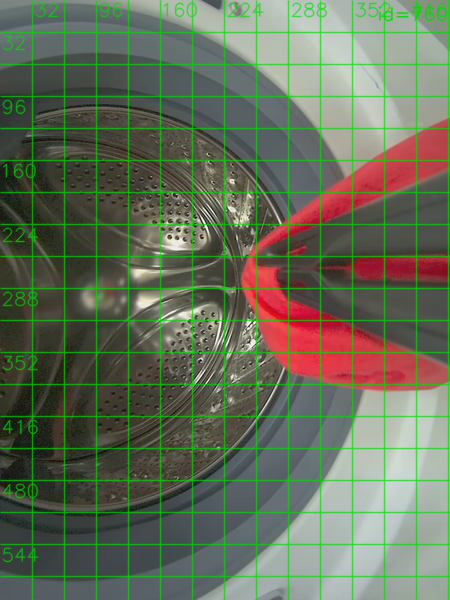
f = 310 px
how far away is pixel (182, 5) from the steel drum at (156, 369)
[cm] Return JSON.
{"result_cm": 42.8}
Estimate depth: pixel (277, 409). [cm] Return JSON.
{"result_cm": 28.1}
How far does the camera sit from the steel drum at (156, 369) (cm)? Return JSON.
{"result_cm": 47.6}
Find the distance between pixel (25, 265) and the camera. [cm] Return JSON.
{"result_cm": 37.0}
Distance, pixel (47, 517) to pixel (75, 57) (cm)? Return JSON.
{"result_cm": 24.2}
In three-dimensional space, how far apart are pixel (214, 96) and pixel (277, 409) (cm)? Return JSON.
{"result_cm": 25.1}
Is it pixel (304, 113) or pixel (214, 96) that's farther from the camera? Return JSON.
{"result": "pixel (304, 113)"}
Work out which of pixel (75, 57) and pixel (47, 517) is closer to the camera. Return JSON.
{"result": "pixel (75, 57)"}
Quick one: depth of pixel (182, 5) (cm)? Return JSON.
{"result_cm": 16.1}
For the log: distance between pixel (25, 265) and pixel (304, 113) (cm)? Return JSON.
{"result_cm": 35.7}
